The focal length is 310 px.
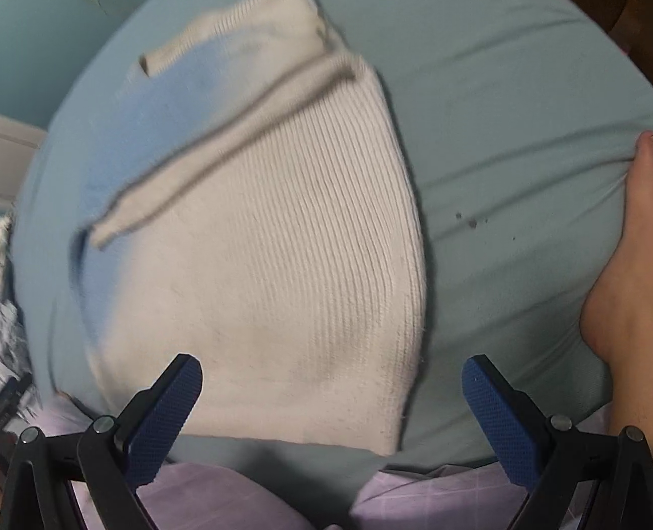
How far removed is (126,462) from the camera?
53 mm

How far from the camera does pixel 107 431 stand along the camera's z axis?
58 mm

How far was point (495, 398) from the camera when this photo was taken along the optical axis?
0.263ft

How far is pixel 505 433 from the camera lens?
0.071 metres

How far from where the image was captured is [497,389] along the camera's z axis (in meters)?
0.081

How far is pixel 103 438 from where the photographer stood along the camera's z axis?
0.054 metres

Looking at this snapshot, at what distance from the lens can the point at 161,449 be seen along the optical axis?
0.072m

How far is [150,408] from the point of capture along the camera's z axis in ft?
0.237
